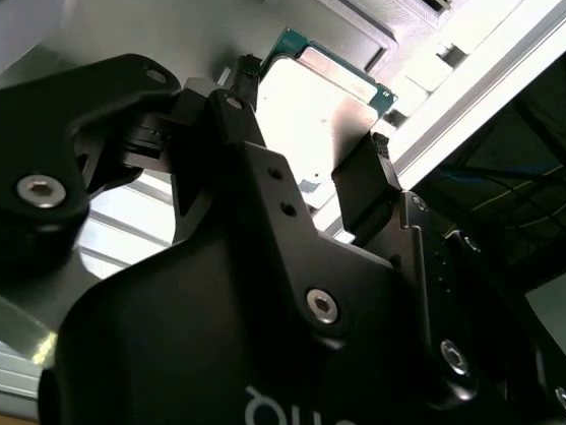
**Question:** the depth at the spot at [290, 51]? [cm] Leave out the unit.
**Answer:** 14.4

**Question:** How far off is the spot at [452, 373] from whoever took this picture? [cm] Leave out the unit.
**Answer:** 7.5

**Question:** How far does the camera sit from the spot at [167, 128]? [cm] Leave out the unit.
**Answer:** 10.8

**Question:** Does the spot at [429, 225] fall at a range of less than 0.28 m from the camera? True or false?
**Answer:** true

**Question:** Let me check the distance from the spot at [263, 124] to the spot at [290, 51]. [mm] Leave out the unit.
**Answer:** 28

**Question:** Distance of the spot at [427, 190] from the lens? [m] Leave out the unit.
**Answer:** 1.298

